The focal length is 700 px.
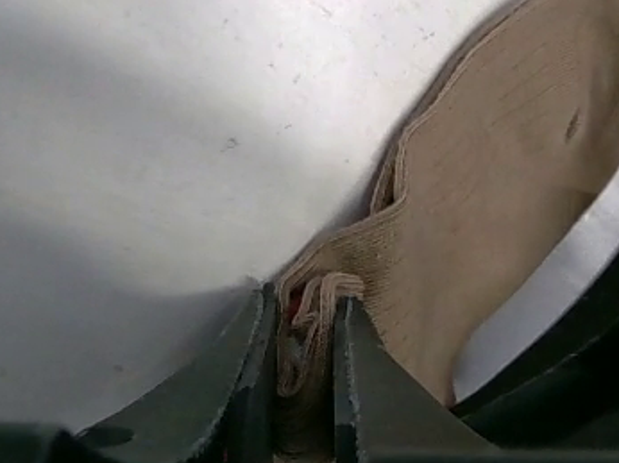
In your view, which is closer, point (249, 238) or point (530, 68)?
point (249, 238)

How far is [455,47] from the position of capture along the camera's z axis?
176mm

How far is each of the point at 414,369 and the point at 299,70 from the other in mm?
95

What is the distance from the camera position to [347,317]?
127mm

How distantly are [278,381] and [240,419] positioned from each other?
2.19 inches

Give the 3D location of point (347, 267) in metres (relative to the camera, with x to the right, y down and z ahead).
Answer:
(0.009, 0.008, 0.164)

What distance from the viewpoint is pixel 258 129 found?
142 millimetres

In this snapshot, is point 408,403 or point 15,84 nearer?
point 408,403

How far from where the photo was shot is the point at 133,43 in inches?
4.67

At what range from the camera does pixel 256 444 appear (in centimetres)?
9.7

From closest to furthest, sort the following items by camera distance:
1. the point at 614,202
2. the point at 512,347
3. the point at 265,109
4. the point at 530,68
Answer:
the point at 265,109 < the point at 530,68 < the point at 512,347 < the point at 614,202

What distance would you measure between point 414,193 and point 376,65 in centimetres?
3.4

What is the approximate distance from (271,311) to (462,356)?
109mm

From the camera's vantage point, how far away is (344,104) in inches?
6.14

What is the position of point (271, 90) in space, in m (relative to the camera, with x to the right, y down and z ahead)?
(-0.008, -0.028, 0.141)

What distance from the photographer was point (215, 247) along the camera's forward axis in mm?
143

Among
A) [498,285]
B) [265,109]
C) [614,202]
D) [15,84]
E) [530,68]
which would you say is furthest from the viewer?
[614,202]

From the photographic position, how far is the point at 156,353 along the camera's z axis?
14.1cm

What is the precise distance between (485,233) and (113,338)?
0.115 m

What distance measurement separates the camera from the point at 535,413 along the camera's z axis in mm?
188

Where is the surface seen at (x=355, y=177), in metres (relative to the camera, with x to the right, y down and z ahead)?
(0.011, -0.013, 0.165)

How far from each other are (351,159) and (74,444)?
0.416 ft

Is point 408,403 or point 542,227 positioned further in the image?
point 542,227
